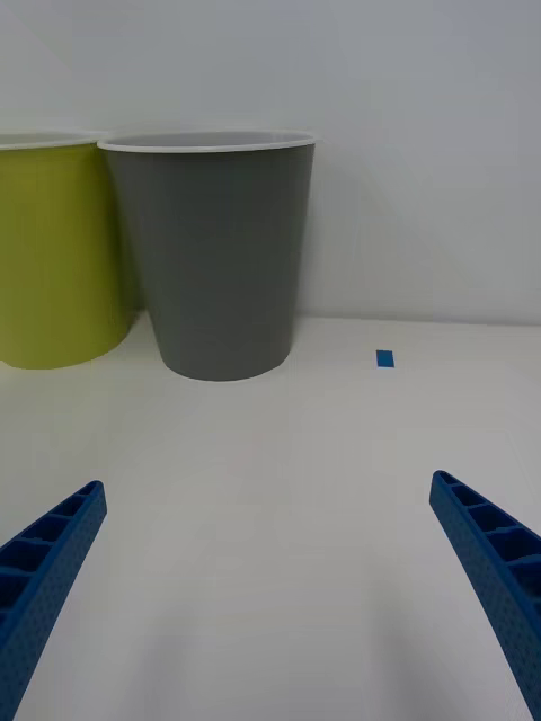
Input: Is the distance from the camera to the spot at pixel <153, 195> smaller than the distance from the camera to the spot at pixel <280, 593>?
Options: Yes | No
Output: No
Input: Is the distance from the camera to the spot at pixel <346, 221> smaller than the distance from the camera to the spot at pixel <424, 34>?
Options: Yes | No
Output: No
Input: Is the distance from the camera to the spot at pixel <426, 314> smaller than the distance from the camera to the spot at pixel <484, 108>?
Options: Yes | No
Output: No
